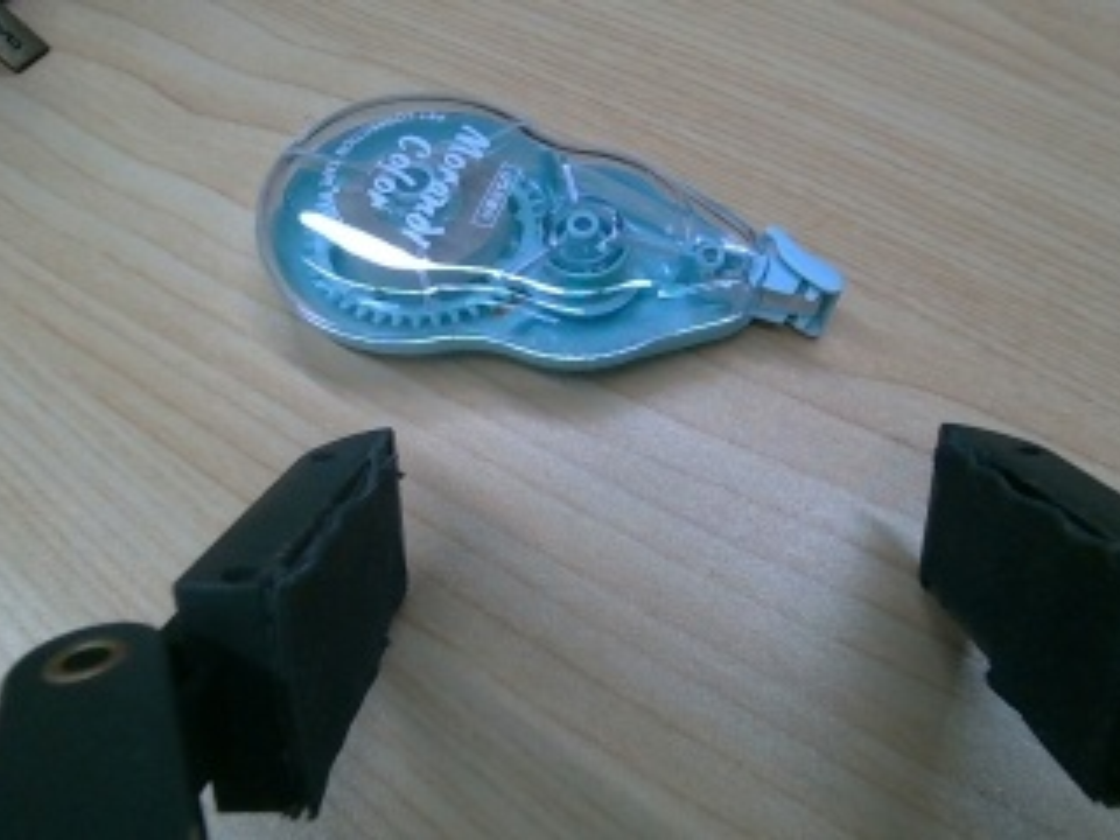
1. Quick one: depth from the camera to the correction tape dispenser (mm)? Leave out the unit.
118
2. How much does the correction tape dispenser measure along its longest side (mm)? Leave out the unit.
90
